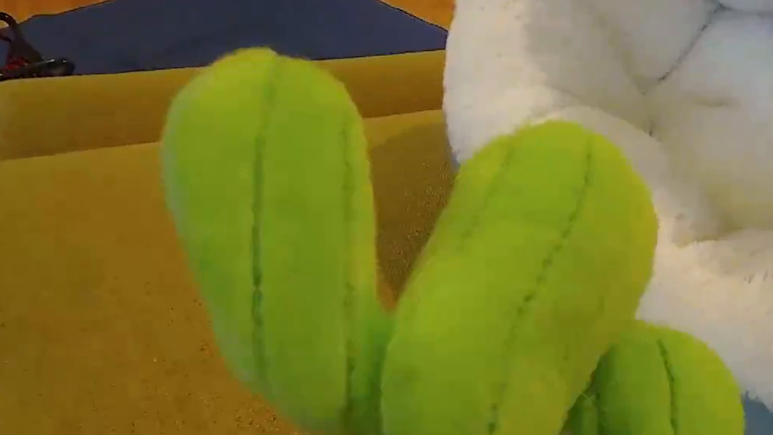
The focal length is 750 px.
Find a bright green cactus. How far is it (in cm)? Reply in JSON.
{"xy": [515, 339], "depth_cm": 10.2}
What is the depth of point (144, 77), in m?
0.685
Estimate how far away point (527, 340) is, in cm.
10.2
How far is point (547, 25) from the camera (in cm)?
47.9
